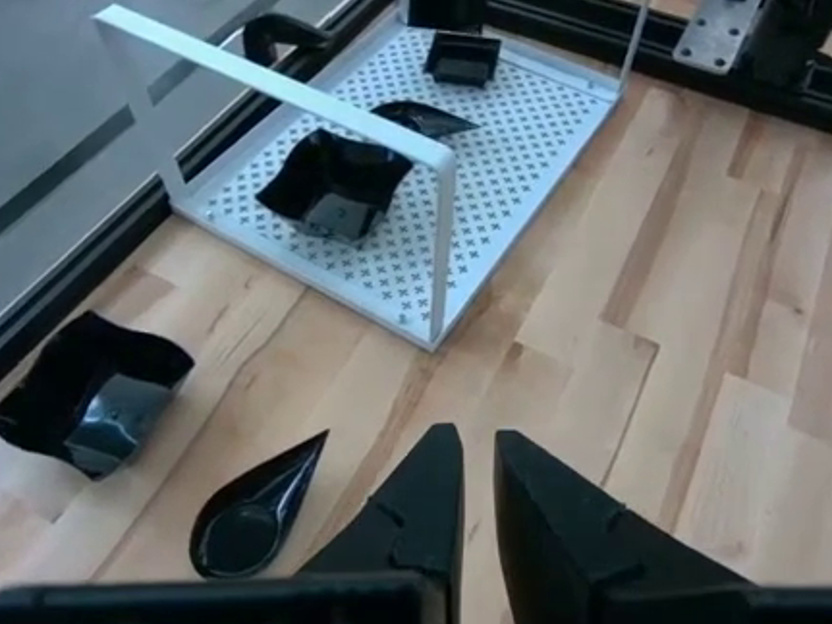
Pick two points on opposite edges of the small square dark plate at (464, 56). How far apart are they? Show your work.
Actual span ≈ 6.2 cm
Opposite edges: (428, 55), (497, 63)
Span in pixels = √((497 - 428)² + (63 - 55)²) = 69 px
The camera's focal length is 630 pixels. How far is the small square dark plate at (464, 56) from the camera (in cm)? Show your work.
Depth = focal length × actual span / span in pixels = 630 × 6.2 / 69 = 56.6 cm
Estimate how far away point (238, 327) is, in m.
0.416
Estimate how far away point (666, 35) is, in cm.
58.1
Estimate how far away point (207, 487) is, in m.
0.358
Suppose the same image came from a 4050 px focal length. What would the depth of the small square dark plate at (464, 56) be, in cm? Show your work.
Depth = focal length × actual span / span in pixels = 4050 × 6.2 / 69 = 363.9 cm
